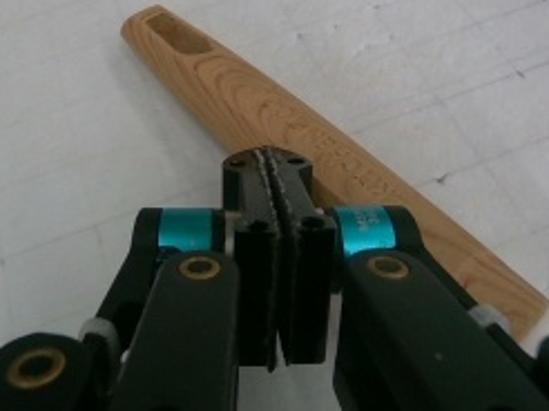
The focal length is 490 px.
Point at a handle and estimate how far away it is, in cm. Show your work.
Position in the image: (242, 94)
Edge pixels: (123, 23), (537, 324)
Apparent size = sqrt((537 - 123)^2 + (324 - 23)^2) = 512 px
Actual size ≈ 12.4 cm
Distance = focal length * actual size / apparent size = 490 * 12.4 / 512 = 11.9 cm
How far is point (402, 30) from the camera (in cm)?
14.1
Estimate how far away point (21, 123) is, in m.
0.140
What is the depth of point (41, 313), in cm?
11.3
